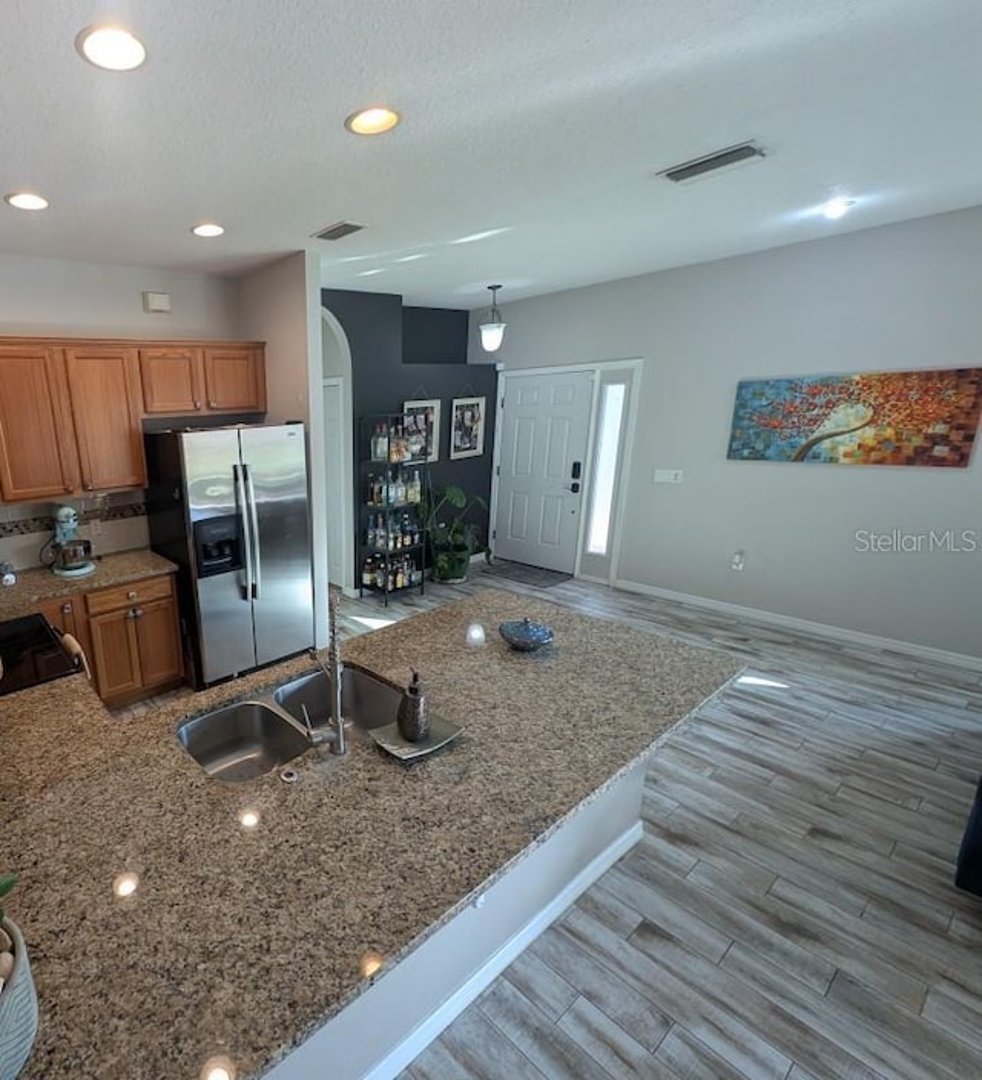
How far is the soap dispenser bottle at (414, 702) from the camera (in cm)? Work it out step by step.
Opposite edges: (412, 669), (416, 743)
True size ≈ 19.9 cm
Size in pixels = √((416 - 412)² + (743 - 669)²) = 74 px
Focal length ≈ 540 px
Depth = focal length × true size / size in pixels = 540 × 19.9 / 74 = 145.2 cm
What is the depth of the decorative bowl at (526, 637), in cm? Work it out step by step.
Opposite edges: (499, 634), (553, 634)
True size ≈ 20.3 cm
Size in pixels = 553 - 499 = 54 px
Depth = focal length × true size / size in pixels = 540 × 20.3 / 54 = 203.0 cm
